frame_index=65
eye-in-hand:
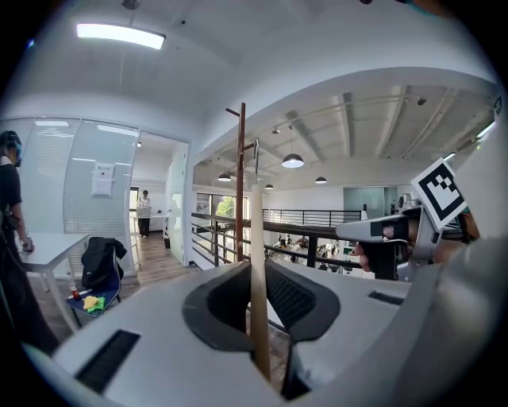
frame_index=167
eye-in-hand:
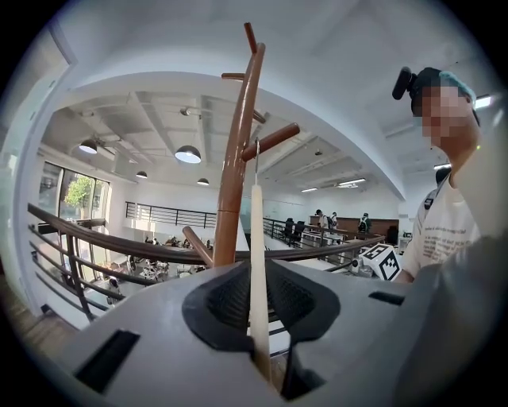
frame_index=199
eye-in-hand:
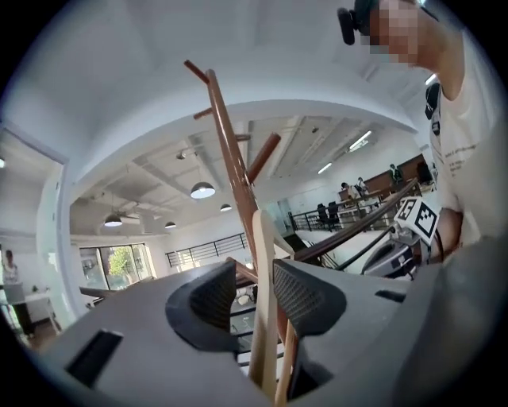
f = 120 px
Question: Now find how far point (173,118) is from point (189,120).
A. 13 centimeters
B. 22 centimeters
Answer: A.

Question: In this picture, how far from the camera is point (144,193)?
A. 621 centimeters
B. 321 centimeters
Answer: B.

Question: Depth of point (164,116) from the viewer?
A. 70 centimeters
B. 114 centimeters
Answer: A.

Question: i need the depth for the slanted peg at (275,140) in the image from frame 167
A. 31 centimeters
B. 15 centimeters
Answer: B.

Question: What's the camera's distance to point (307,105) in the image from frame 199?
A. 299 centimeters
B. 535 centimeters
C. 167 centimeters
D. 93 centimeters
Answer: D.

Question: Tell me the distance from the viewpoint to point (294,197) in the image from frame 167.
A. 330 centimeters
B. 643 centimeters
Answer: B.

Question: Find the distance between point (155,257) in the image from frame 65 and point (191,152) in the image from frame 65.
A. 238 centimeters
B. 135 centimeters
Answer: A.

